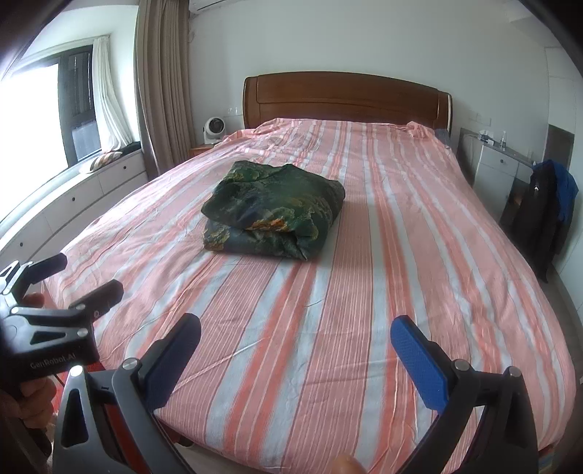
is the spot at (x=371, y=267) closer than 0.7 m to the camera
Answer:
yes
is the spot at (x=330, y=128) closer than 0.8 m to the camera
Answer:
no
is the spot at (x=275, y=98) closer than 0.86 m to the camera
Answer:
no
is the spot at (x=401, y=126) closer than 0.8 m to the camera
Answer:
no
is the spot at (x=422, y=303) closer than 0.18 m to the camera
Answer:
no
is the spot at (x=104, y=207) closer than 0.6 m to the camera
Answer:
no
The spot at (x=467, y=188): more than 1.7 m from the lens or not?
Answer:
no
